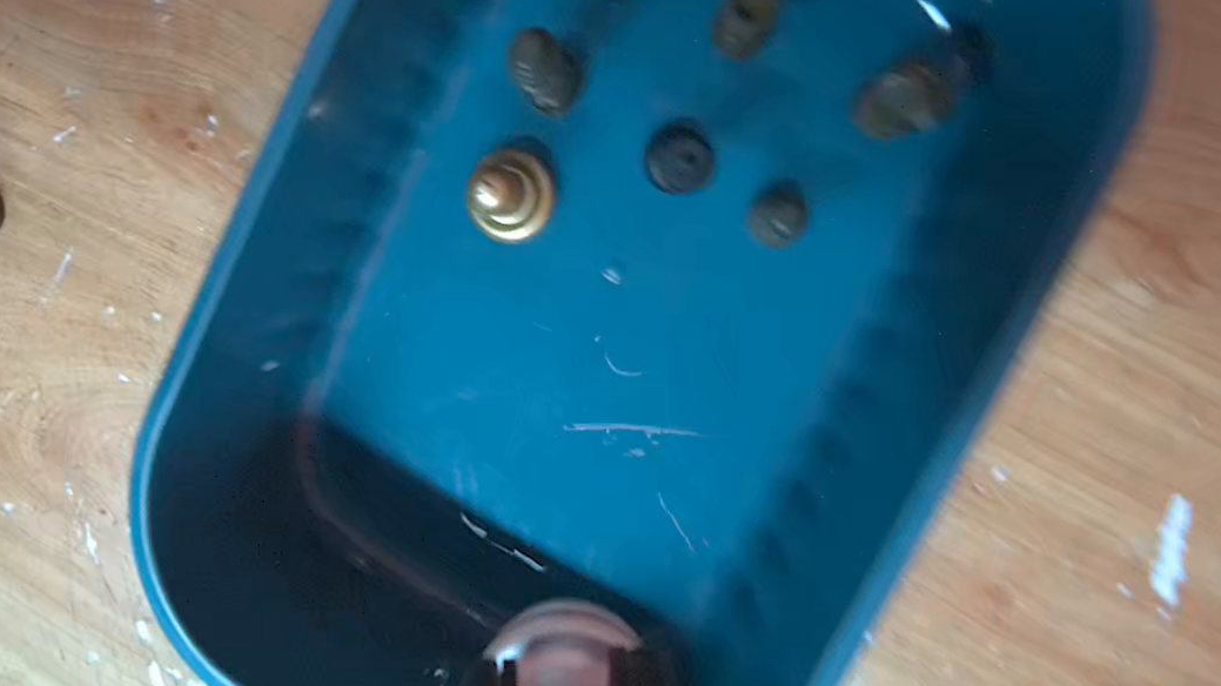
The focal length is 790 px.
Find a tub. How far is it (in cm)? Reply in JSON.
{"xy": [568, 371], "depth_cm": 24.1}
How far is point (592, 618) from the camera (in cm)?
10.0
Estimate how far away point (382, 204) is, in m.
0.242
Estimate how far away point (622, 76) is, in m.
0.236
